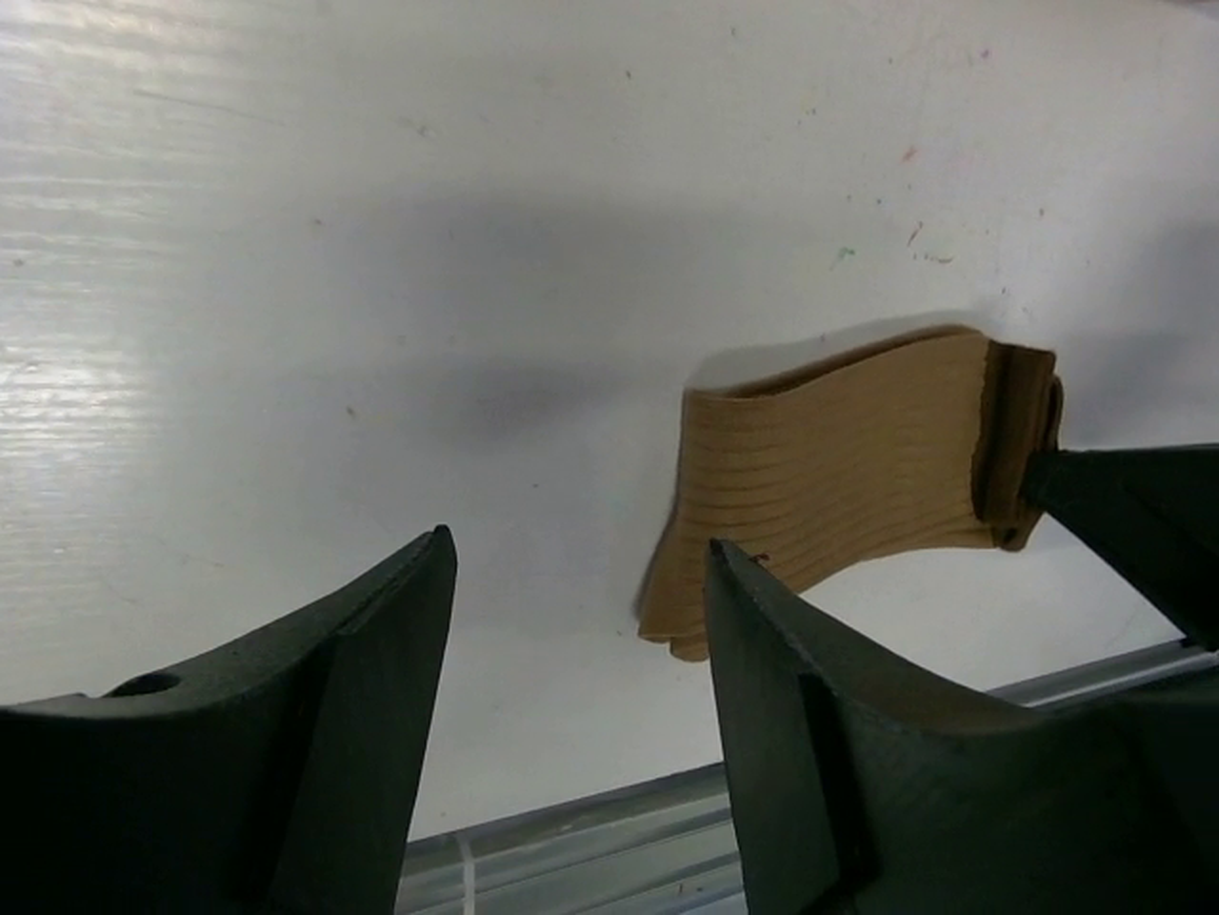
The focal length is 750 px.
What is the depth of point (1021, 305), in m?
0.298
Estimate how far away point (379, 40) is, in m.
0.179
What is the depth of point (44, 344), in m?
0.174
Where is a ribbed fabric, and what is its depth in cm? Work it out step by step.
Location: (831, 466)
Opposite edges: (666, 533), (1051, 433)
Size in pixels = √((1051 − 666)² + (533 − 433)²) = 398 px
True size ≈ 14.8 cm
Distance = focal length × true size / size in pixels = 750 × 14.8 / 398 = 27.9 cm
